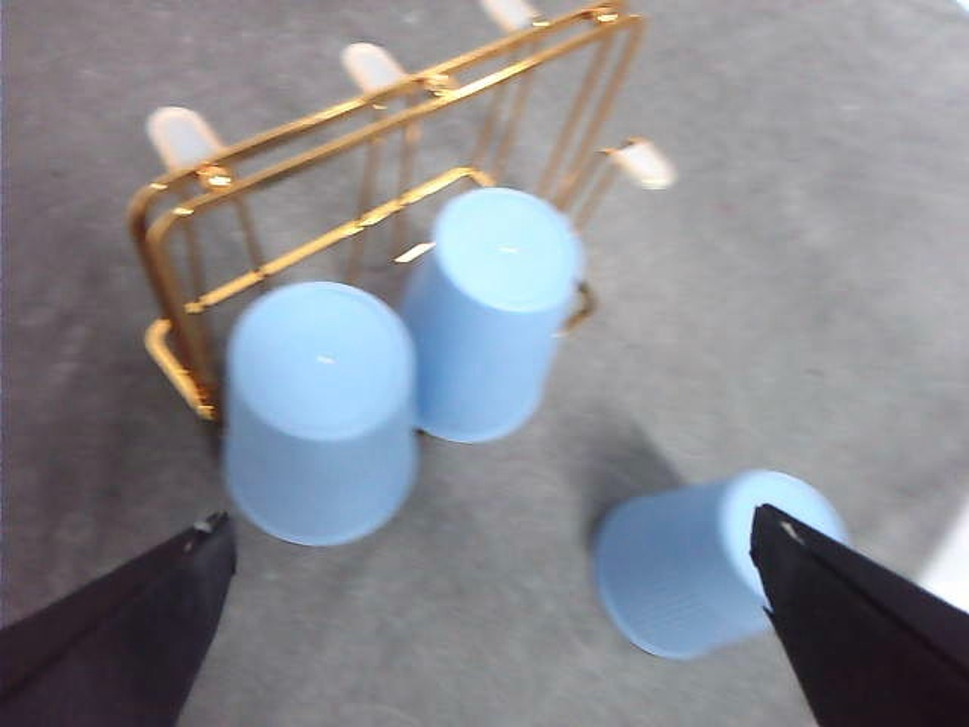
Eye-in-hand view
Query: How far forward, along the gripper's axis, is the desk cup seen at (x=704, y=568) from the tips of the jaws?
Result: 0.137 meters.
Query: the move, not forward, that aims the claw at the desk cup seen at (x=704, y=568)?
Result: 0.087 meters right; 0.112 meters down.
